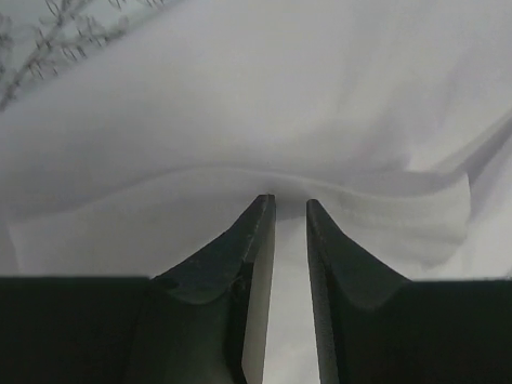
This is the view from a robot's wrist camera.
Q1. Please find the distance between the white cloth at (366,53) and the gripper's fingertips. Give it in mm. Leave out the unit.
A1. 70

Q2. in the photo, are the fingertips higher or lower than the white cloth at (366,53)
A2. lower

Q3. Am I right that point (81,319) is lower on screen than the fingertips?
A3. yes

